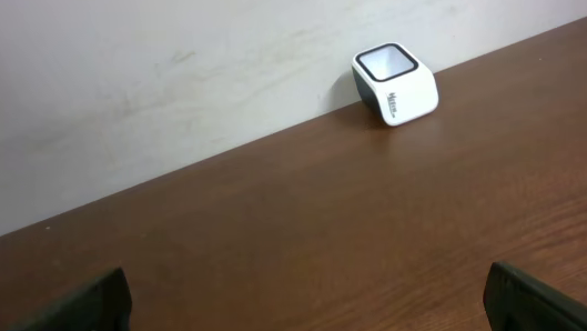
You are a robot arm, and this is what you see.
[request] Quick one: depth of the point at <408, 9> (inches)? Leave out the unit.
[reply] 23.1
[request] distance from camera to the point at <205, 330> (inches)? Leave out the unit.
[reply] 12.8
[request] distance the point at <574, 148> and the point at <283, 226>
(in inches) Leave out the unit.
[reply] 12.7
[request] Calculate the distance from the point at <205, 330> to the point at <240, 318>. (in inches) Leave out the unit.
[reply] 1.3
[request] At what distance from the camera does the point at <240, 318> appear (inches)? Leave out the unit.
[reply] 12.7
[request] From the camera's point of view, is the point at <574, 148> or the point at <72, 246> farther away?
[reply] point at <72, 246>
